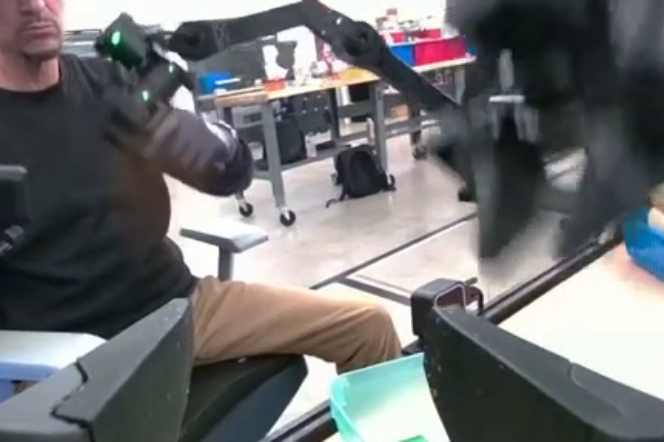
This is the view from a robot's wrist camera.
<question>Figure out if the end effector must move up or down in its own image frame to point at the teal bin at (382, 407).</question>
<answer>down</answer>
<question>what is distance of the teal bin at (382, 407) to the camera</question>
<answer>~324 mm</answer>
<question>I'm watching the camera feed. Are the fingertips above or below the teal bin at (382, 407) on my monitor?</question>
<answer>above</answer>
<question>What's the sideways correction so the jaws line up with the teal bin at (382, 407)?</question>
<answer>right 65 mm</answer>
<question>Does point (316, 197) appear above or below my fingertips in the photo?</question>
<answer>above</answer>
